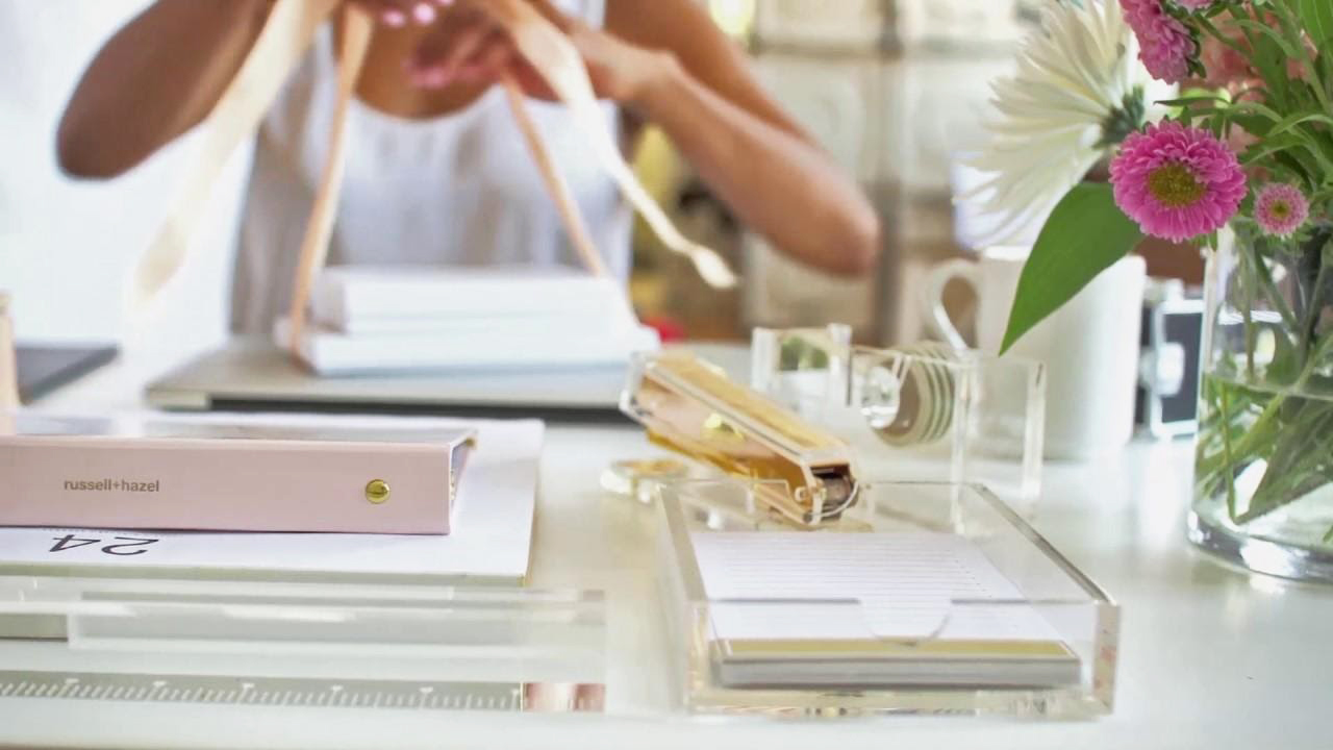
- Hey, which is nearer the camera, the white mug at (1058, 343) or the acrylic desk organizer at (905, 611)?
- The acrylic desk organizer.
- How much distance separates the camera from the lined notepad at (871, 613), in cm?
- About 76.3 cm.
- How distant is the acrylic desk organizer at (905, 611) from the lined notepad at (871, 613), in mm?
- About 14 mm.
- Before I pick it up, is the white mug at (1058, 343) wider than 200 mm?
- No.
